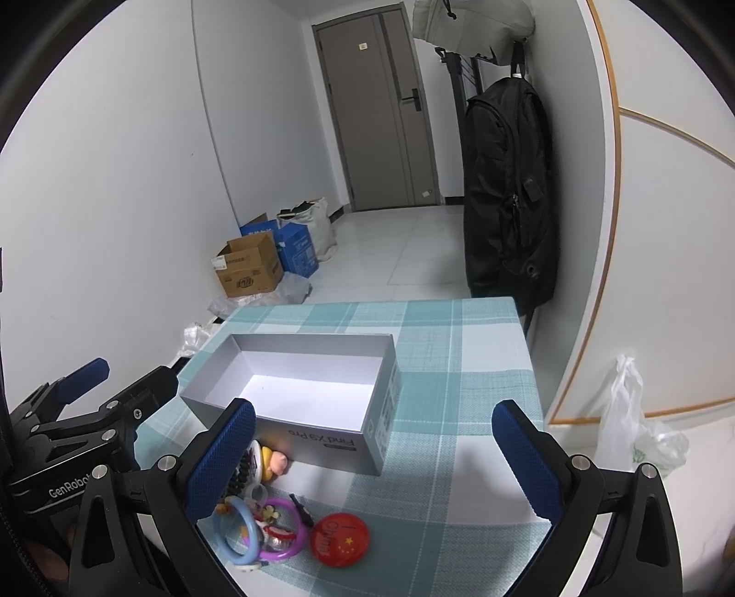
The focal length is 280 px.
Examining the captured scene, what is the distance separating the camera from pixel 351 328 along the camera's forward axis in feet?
1.18

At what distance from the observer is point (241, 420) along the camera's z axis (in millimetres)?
89

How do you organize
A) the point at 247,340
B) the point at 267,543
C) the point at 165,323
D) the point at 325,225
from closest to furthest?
1. the point at 267,543
2. the point at 247,340
3. the point at 165,323
4. the point at 325,225

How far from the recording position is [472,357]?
0.27 m

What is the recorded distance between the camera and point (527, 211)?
0.37 metres

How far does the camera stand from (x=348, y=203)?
99.79 inches

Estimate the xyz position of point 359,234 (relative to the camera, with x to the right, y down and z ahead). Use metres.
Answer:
(-0.113, -0.613, 1.998)

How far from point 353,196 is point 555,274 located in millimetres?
2390

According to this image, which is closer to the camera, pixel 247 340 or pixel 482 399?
pixel 482 399

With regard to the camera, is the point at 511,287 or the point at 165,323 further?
the point at 165,323

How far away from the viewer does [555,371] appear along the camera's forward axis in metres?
0.43

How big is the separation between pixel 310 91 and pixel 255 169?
1167mm

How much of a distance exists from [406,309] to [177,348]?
1076mm

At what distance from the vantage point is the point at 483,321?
1.041ft

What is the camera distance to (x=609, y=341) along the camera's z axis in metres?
0.33

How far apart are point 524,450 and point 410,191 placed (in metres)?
2.57

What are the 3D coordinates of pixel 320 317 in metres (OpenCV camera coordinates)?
(-0.078, -0.002, 0.396)

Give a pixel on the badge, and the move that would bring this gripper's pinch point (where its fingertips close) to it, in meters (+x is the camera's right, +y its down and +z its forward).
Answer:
[340,535], offset (-0.025, 0.108, 0.018)
